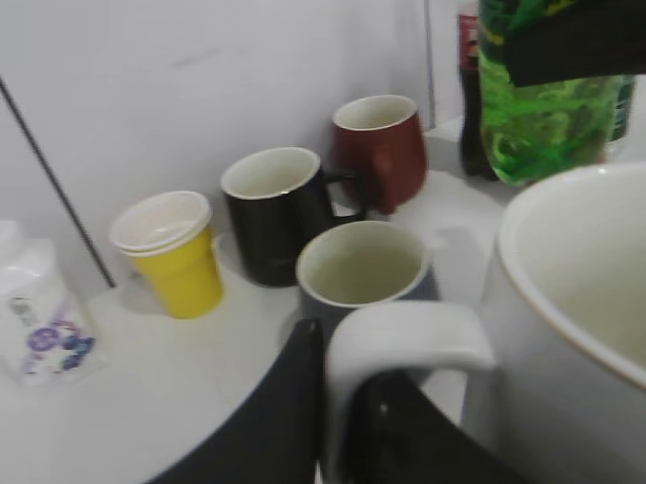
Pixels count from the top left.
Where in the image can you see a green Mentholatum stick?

I can't spot any green Mentholatum stick.

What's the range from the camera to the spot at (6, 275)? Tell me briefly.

0.319 metres.

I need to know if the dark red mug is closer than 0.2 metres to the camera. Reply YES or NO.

NO

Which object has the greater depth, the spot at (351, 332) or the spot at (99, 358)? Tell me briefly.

The spot at (99, 358) is further.

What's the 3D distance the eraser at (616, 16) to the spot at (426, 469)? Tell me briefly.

I don't see an eraser.

